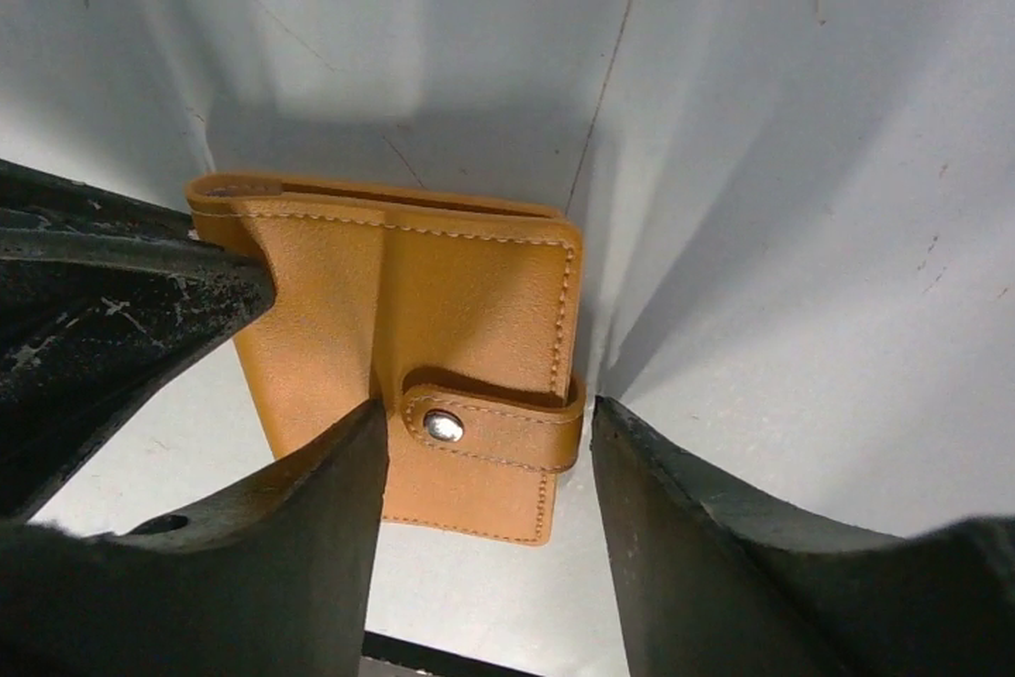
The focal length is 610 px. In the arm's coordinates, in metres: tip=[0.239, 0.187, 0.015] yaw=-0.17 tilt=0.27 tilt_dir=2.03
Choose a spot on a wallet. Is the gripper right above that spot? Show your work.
Wallet: at (422, 316)
Spot straight below the gripper: (489, 410)
Gap right in the picture ≈ -0.013 m
Gap up in the picture ≈ 0.033 m
Picture right, in the arm's axes = (cos(yaw), sin(yaw)) = (cos(-0.17), sin(-0.17)) = (0.986, -0.169)
Picture up, in the arm's axes = (-sin(yaw), cos(yaw)) = (0.169, 0.986)
Move = gap right × picture right + gap up × picture up = -0.013 × (0.986, -0.169) + 0.033 × (0.169, 0.986) = (-0.007, 0.035) m
New position = tip + move = (0.239, 0.187) + (-0.007, 0.035) = (0.232, 0.222) m
Distance to move = √((-0.007)² + 0.035²) = 0.036 m
Lined up (within 0.02 m)? 0.036 ≥ 0.02, so no
